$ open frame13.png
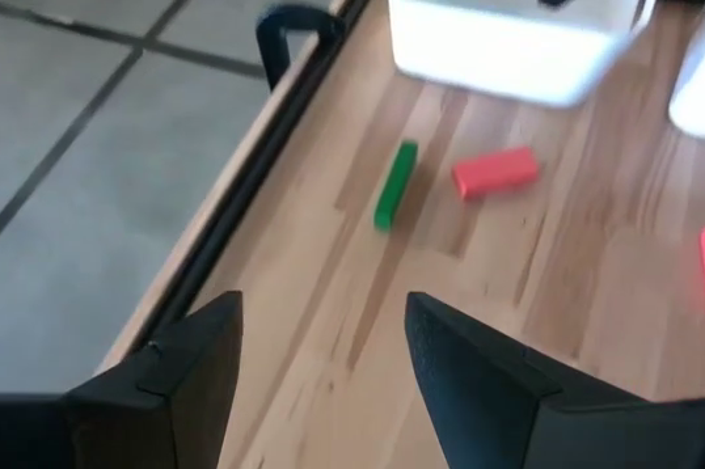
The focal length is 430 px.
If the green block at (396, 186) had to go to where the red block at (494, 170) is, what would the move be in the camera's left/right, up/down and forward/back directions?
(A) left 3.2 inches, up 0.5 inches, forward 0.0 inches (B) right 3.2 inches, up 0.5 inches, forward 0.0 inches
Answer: B
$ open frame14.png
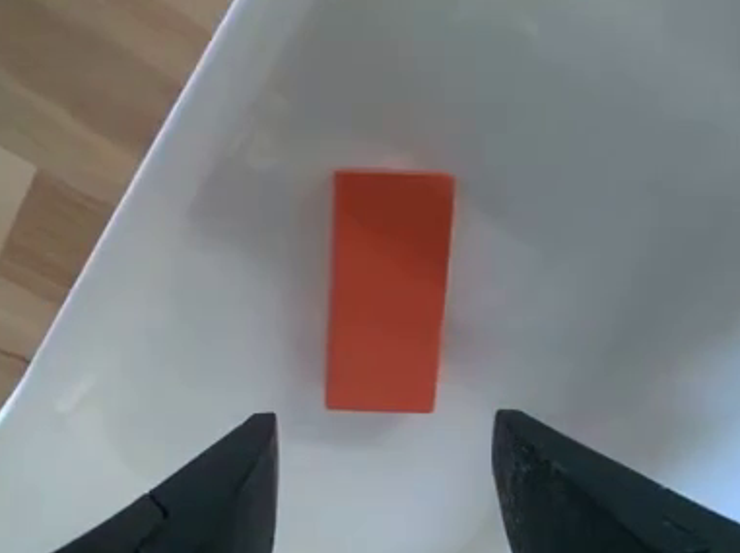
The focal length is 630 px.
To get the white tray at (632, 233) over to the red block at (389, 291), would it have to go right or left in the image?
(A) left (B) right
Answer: A
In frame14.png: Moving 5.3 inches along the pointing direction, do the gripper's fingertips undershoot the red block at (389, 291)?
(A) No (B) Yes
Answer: A
